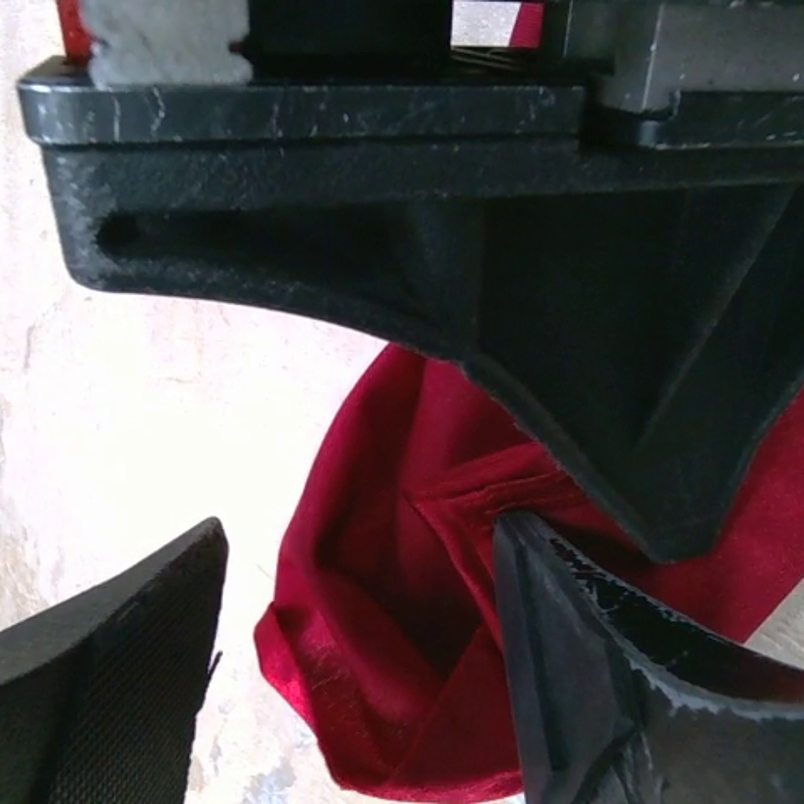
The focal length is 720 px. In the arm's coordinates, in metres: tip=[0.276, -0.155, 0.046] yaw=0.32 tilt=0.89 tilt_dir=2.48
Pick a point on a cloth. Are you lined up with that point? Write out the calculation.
Cloth: pixel (374, 635)
Where the gripper would land, going straight down: (410, 514)
Gap right in the image: about -0.002 m
Gap up in the image: about -0.027 m
Image right, in the arm's axes = (cos(yaw), sin(yaw)) = (cos(0.32), sin(0.32)) = (0.949, 0.315)
Image up, in the arm's axes = (-sin(yaw), cos(yaw)) = (-0.315, 0.949)
Move = gap right * image right + gap up * image up = -0.002 * (0.949, 0.315) + (-0.027) * (-0.315, 0.949) = (0.007, -0.026) m
Goal = tip + move = (0.276, -0.155) + (0.007, -0.026) = (0.283, -0.181) m
Length of the move = sqrt(0.007^2 + (-0.026)^2) = 0.027 m
Lined up (within 0.02 m)? 0.027 >= 0.02, so no
